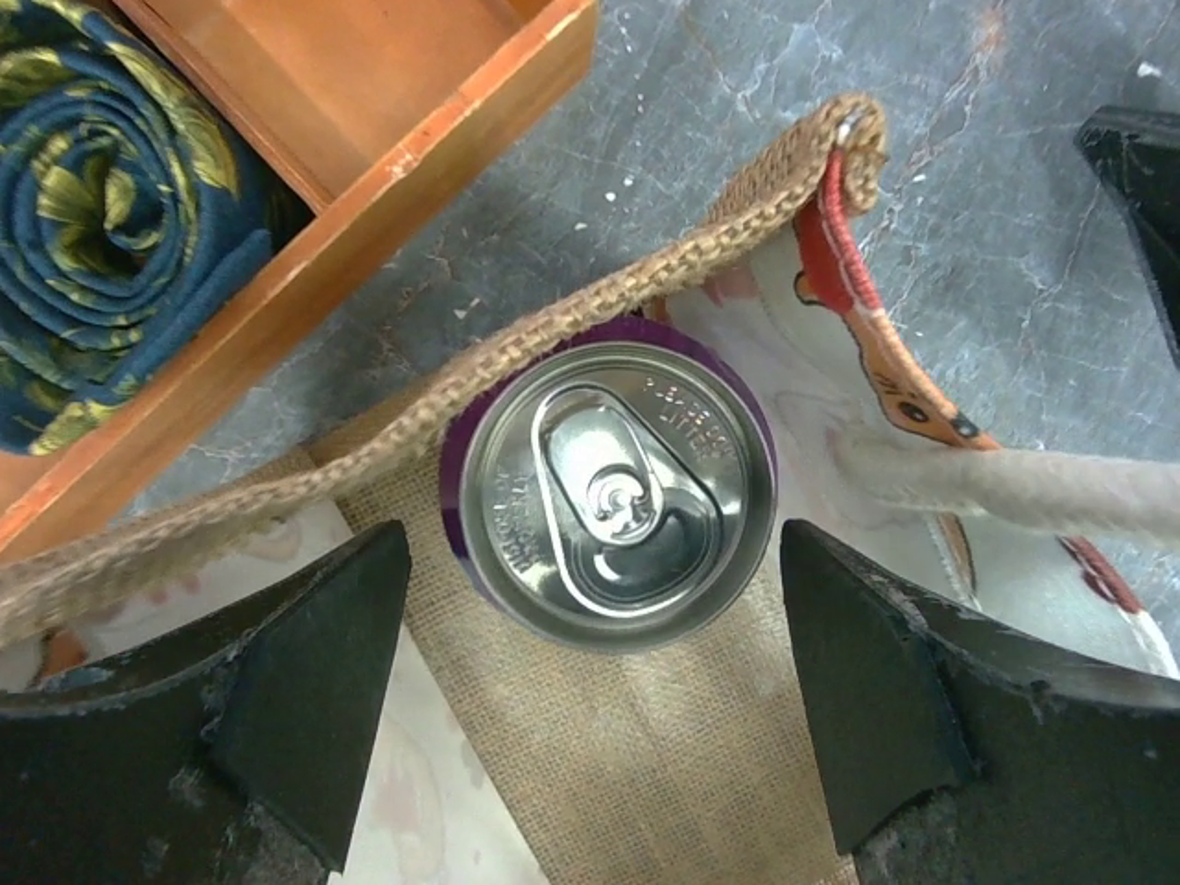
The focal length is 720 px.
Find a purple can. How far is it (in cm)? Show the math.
Position in the image: (609, 478)
Edge pixels: (477, 584), (756, 406)
Span in the image = sqrt((756 - 477)^2 + (584 - 406)^2) = 331 px
Real span: about 5.7 cm
Distance from the camera = focal length * real span / span in the image = 720 * 5.7 / 331 = 12.4 cm
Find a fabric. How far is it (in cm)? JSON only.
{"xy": [137, 207], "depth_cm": 18.8}
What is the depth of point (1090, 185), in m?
0.24
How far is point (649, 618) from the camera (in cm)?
12.7
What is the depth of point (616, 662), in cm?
23.7
